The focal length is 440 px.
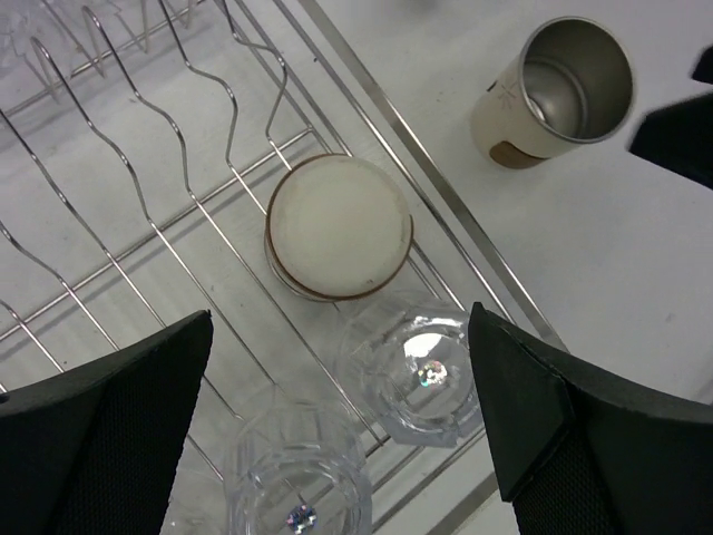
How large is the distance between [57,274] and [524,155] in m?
0.316

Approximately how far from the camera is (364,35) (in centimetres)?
32.0

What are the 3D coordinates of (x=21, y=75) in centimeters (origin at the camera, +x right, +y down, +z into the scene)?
(-21.6, -12.3, 27.2)

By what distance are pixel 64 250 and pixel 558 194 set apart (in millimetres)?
355

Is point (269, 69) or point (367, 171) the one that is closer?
point (367, 171)

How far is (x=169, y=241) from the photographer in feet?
0.943

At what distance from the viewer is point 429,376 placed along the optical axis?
0.198 meters

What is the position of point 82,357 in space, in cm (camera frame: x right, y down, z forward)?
(-17.9, 5.5, 27.5)

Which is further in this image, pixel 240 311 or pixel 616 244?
pixel 616 244

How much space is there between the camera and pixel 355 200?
0.645 feet

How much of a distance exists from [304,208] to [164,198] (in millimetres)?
144

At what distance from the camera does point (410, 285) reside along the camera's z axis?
315mm

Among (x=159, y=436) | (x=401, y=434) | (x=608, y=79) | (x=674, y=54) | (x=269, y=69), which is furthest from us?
(x=674, y=54)

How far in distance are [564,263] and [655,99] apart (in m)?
0.166

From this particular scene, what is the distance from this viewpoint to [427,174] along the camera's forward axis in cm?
32.2

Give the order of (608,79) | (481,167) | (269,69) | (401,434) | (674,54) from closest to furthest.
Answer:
(401,434)
(608,79)
(269,69)
(481,167)
(674,54)

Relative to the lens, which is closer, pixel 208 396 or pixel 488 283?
pixel 208 396

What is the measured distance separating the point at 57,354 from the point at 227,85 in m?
0.209

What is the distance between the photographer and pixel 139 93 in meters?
0.288

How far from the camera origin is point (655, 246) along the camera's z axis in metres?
0.355

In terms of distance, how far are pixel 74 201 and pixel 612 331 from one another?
15.83 inches

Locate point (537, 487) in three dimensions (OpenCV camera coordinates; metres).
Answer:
(0.039, 0.048, 0.096)

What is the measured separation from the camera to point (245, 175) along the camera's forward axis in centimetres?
29.8
